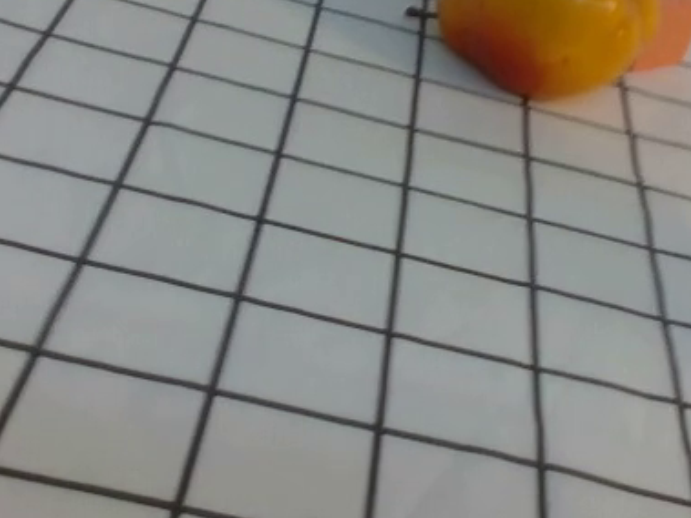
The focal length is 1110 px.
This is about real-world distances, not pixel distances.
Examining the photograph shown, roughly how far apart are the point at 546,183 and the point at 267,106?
0.115 metres

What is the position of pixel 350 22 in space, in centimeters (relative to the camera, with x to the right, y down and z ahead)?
(0.2, -10.7, 50.3)

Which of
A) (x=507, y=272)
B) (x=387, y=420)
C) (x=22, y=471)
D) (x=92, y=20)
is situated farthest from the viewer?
(x=92, y=20)

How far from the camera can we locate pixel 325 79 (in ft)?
1.512

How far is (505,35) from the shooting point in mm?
461

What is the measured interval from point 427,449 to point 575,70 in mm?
209

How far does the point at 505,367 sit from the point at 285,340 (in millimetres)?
72

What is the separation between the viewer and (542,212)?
0.424 meters

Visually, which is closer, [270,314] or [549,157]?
[270,314]

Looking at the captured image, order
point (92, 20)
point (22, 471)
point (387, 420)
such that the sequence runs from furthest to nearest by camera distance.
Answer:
point (92, 20)
point (387, 420)
point (22, 471)

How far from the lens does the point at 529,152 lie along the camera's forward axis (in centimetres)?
45.5

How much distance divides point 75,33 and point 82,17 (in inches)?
0.53

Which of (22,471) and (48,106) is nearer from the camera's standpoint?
(22,471)

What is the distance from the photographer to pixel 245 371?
327 millimetres

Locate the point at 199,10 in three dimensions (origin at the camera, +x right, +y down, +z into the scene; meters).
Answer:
(-0.063, -0.107, 0.480)

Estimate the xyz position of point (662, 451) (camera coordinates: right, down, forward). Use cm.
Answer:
(9.8, 6.0, 34.1)

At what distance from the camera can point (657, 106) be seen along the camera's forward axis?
0.512 metres

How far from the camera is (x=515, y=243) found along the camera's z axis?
40.5cm

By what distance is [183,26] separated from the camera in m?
0.468

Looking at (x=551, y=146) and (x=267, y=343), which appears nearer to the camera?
(x=267, y=343)

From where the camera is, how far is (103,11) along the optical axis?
46.1cm

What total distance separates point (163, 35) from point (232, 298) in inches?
6.11

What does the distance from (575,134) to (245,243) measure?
17.5cm
